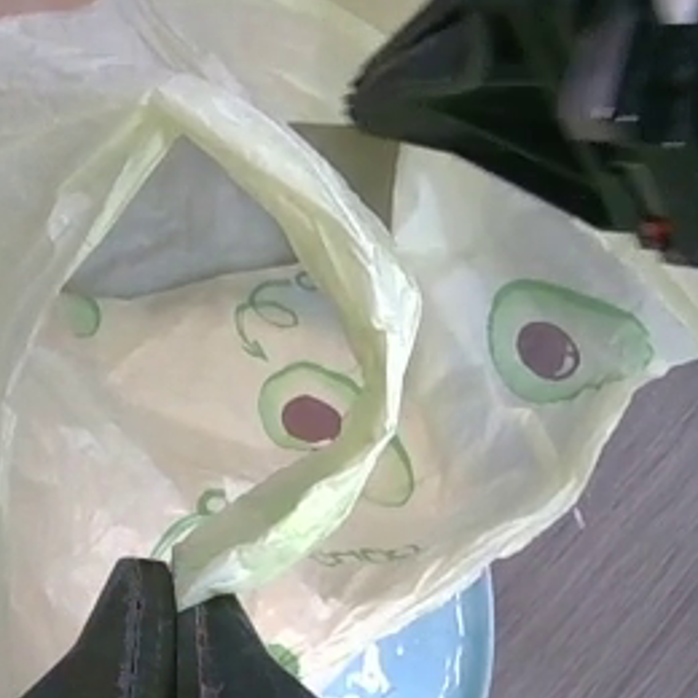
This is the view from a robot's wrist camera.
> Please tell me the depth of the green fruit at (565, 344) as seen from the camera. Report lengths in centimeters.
Approximately 31.2 cm
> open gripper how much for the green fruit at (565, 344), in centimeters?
Approximately 4.5 cm
